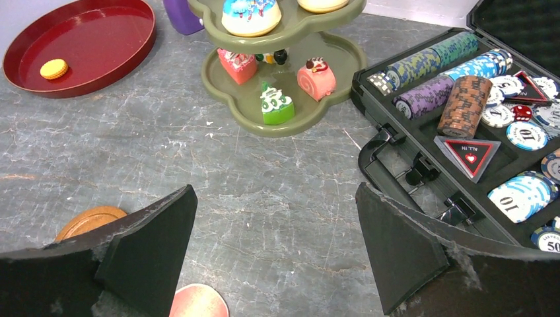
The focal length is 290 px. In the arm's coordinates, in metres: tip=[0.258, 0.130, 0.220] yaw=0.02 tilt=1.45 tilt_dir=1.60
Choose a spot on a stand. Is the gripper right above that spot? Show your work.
Stand: at (298, 34)
Going straight down, the gripper lands at: (294, 271)
Error right in the image ≈ 0.018 m
Error up in the image ≈ 0.226 m
Image right, in the arm's axes = (cos(yaw), sin(yaw)) = (cos(0.02), sin(0.02)) = (1.000, 0.020)
Image up, in the arm's axes = (-sin(yaw), cos(yaw)) = (-0.020, 1.000)
Move = error right × image right + error up × image up = 0.018 × (1.000, 0.020) + 0.226 × (-0.020, 1.000) = (0.013, 0.226) m
Goal = tip + move = (0.258, 0.130) + (0.013, 0.226) = (0.271, 0.356) m
Distance to move = √(0.013² + 0.226²) = 0.226 m
Lined up (within 0.02 m)? 0.226 ≥ 0.02, so no
